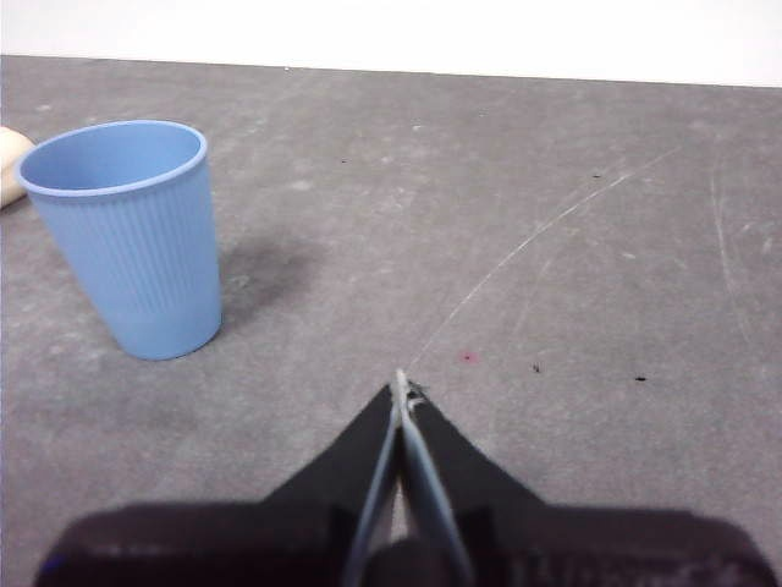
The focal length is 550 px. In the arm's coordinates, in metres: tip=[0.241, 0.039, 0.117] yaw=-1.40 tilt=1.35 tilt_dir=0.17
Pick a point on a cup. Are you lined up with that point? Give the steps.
Cup: at (128, 239)
Where the gripper would land, going straight down: below the picture
Gap right in the picture ~ -0.118 m
Gap up in the picture ~ 0.116 m
Picture right, in the arm's axes = (cos(yaw), sin(yaw)) = (cos(-1.40), sin(-1.40)) = (0.170, -0.985)
Picture up, in the arm's axes = (-sin(yaw), cos(yaw)) = (0.985, 0.170)
Move = gap right * picture right + gap up * picture up = -0.118 * (0.170, -0.985) + 0.116 * (0.985, 0.170) = (0.094, 0.136) m
Target = tip + move = (0.241, 0.039) + (0.094, 0.136) = (0.335, 0.175) m
Distance to move = sqrt(0.094**2 + 0.136**2) = 0.165 m
Lined up (within 0.02 m)? 0.165 >= 0.02, so no
